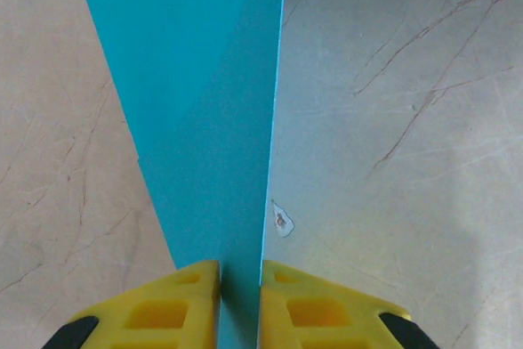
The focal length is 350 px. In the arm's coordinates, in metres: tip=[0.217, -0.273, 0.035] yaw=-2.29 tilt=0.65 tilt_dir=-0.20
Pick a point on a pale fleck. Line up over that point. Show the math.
Pale fleck: at (283, 219)
Where the gripper would land: (236, 279)
Error right in the picture ≈ 0.009 m
Error up in the picture ≈ 0.014 m
Picture right, in the arm's axes = (cos(yaw), sin(yaw)) = (cos(-2.29), sin(-2.29)) = (-0.659, -0.752)
Picture up, in the arm's axes = (-sin(yaw), cos(yaw)) = (0.752, -0.659)
Move = error right × picture right + error up × picture up = 0.009 × (-0.659, -0.752) + 0.014 × (0.752, -0.659) = (0.005, -0.016) m
Target = tip + move = (0.217, -0.273) + (0.005, -0.016) = (0.222, -0.289) m
Distance to move = √(0.005² + (-0.016)²) = 0.017 m
Lined up before moving (within 0.02 m)? 0.017 < 0.02, so yes
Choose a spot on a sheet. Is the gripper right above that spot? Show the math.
Sheet: at (208, 109)
Where the gripper would land: (236, 279)
Error right in the picture ≈ -0.013 m
Error up in the picture ≈ 0.050 m
Picture right, in the arm's axes = (cos(yaw), sin(yaw)) = (cos(-2.29), sin(-2.29)) = (-0.659, -0.752)
Picture up, in the arm's axes = (-sin(yaw), cos(yaw)) = (0.752, -0.659)
Move = error right × picture right + error up × picture up = -0.013 × (-0.659, -0.752) + 0.050 × (0.752, -0.659) = (0.046, -0.023) m
Target = tip + move = (0.217, -0.273) + (0.046, -0.023) = (0.263, -0.296) m
Distance to move = √(0.046² + (-0.023)²) = 0.051 m
Lined up (within 0.02 m)? 0.051 ≥ 0.02, so no
